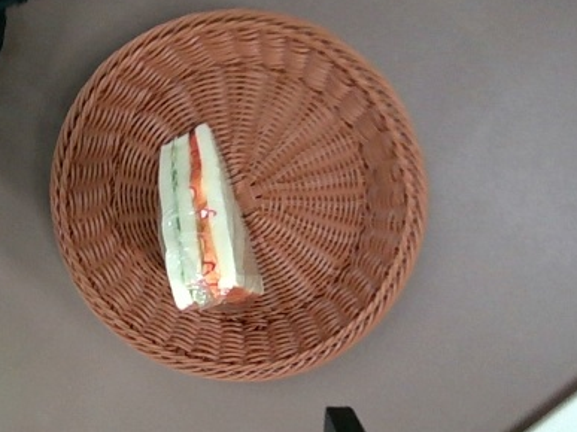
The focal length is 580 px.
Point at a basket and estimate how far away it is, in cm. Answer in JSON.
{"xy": [346, 115], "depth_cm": 46.5}
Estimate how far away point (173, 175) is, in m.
0.452
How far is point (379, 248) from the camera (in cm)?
46.5
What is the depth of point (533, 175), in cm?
47.2
